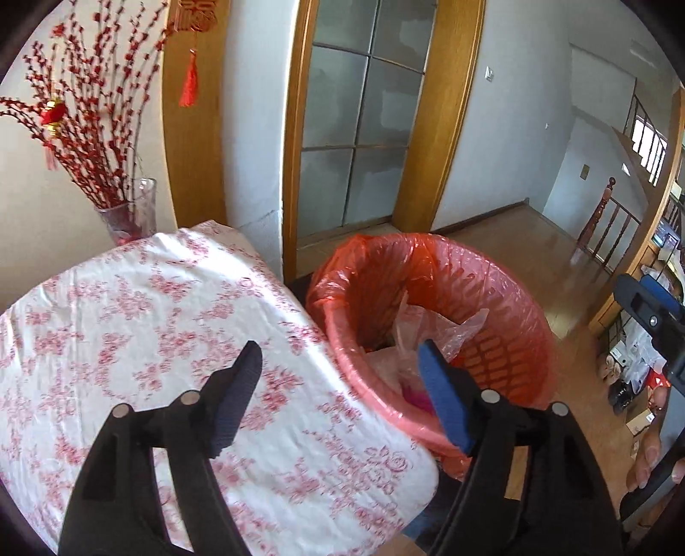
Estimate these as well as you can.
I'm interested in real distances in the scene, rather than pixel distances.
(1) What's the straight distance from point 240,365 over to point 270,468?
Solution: Close to 11.3 cm.
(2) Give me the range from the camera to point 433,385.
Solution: I'd estimate 8.6 cm.
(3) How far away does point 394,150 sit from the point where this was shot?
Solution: It's roughly 141.7 cm from the lens.
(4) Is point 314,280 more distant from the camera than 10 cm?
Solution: Yes
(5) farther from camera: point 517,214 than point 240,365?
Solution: Yes
